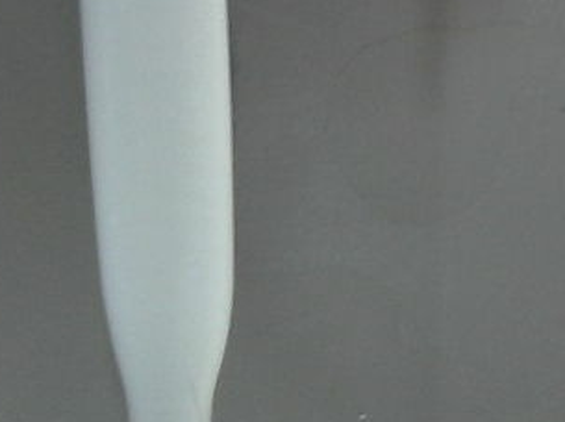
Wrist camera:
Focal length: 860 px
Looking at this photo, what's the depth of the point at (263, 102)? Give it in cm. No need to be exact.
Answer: 28 centimetres
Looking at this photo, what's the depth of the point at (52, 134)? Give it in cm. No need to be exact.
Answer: 29 centimetres
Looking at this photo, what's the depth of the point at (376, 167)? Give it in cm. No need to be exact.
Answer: 29 centimetres
